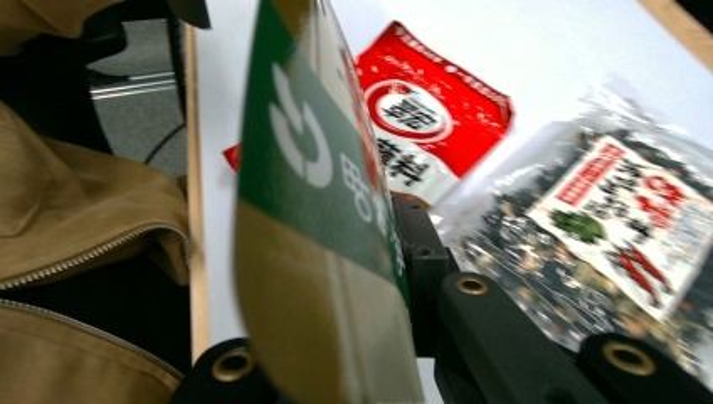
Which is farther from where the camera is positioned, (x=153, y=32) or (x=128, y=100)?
(x=153, y=32)

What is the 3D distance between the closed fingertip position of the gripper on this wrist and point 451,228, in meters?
0.16

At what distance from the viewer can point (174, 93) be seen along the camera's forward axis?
1.25 metres

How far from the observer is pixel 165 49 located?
4.382ft

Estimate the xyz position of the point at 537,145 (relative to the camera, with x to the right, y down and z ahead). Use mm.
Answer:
(152, -47, 306)

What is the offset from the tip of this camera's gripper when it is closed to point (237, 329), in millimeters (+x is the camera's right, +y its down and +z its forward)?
(-87, 77, 128)

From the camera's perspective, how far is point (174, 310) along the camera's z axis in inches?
10.83

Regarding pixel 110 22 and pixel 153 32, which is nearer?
pixel 110 22

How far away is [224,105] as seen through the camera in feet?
1.11

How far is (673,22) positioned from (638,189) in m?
0.29

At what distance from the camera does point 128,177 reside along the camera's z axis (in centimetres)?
33.7

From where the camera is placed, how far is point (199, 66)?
366mm

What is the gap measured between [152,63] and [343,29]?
3.931 feet

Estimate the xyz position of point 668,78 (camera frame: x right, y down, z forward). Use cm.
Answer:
(31.3, -12.4, 36.4)

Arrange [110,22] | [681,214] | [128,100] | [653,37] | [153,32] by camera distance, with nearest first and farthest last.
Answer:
[681,214] < [110,22] < [653,37] < [128,100] < [153,32]

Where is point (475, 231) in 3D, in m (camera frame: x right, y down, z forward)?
(0.084, 0.021, 0.259)

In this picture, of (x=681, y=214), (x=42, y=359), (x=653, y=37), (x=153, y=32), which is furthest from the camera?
(x=153, y=32)

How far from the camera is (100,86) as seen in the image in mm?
1254

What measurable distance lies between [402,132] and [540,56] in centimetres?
18.8

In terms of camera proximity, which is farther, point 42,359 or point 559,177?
point 559,177

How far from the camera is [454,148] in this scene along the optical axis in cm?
30.5

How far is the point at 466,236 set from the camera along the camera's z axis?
25.8 centimetres

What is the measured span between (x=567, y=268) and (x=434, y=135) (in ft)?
0.47

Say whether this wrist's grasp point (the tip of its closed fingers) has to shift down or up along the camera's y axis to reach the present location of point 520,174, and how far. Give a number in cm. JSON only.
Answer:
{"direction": "up", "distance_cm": 2.9}

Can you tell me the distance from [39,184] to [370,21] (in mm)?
338

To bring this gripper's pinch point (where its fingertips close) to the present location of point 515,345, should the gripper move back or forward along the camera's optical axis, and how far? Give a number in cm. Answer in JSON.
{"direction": "back", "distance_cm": 5.6}

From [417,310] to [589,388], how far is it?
0.04 m
